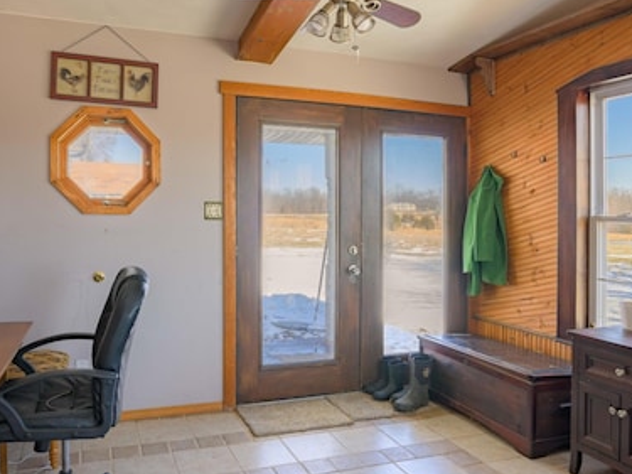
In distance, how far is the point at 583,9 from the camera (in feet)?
9.72

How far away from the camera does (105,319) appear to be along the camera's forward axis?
2.00 meters

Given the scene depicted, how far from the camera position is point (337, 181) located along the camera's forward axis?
3.52 m

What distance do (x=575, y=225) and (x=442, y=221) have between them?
92 centimetres

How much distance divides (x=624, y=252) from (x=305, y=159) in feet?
6.57

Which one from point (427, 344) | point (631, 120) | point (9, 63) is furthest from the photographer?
point (427, 344)

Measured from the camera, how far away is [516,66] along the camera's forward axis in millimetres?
3585

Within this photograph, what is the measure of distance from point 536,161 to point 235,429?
8.72 ft

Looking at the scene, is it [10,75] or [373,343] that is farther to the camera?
[373,343]

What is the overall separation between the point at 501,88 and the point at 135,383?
131 inches

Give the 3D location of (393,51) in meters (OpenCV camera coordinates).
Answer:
(0.54, -1.36, 3.53)

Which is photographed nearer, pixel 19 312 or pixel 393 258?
pixel 19 312

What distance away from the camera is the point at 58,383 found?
6.69ft

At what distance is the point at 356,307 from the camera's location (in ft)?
11.9

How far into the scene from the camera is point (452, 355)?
3.46 metres

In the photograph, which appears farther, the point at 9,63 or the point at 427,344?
the point at 427,344

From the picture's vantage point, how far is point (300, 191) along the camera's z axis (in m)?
3.43

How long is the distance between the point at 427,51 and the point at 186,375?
2.85 meters

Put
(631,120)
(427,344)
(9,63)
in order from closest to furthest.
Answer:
(9,63) → (631,120) → (427,344)

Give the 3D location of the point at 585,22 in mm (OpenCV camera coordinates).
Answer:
(1574, -1289, 3086)

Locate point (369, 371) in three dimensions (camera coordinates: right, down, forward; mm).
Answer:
(365, 991, 3696)

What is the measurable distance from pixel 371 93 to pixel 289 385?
7.23 ft

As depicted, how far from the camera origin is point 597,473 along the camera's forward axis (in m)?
2.75
